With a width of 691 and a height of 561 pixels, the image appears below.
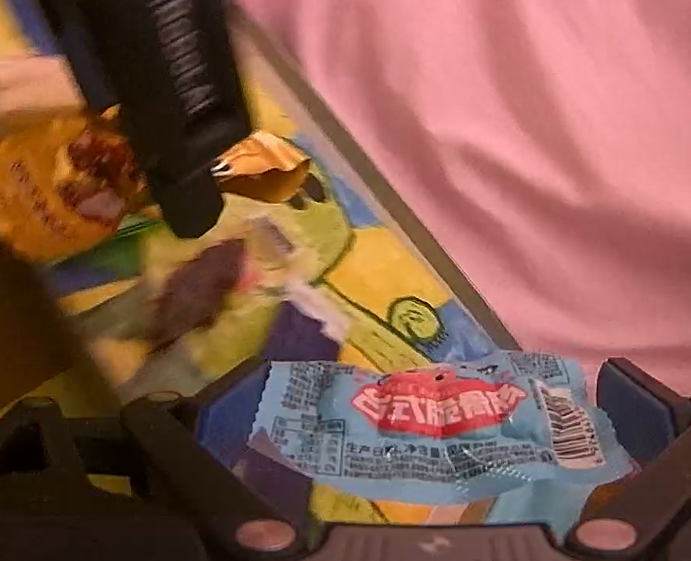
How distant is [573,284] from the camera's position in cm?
38.1

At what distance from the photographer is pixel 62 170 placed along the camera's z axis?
146 millimetres

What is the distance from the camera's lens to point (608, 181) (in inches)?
14.12

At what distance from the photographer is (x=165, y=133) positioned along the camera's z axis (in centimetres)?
8.4

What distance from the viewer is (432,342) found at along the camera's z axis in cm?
35.0

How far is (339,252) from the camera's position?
34.7cm

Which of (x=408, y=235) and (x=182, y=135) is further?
(x=408, y=235)

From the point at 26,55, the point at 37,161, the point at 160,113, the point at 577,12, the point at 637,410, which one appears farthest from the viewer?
the point at 577,12

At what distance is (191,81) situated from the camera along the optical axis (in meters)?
0.08

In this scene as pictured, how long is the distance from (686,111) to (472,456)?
36.6cm

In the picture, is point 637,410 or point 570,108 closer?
point 637,410

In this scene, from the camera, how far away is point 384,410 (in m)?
0.13

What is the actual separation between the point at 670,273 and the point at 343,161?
247 millimetres

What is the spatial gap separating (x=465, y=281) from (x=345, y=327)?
4.12 inches

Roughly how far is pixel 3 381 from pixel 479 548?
0.18 meters

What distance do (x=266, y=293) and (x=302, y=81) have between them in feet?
0.58

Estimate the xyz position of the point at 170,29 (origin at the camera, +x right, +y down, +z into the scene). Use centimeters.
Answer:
(-2.5, -3.3, 7.1)

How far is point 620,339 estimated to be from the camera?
0.38 metres

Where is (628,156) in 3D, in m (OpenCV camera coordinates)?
(0.194, -0.084, 0.359)

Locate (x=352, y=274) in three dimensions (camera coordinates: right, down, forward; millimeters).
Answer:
(4, -4, 343)

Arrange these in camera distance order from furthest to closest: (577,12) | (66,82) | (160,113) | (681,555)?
(577,12) > (66,82) > (160,113) > (681,555)

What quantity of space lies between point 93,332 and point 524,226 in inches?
11.31

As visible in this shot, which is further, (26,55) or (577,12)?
(577,12)
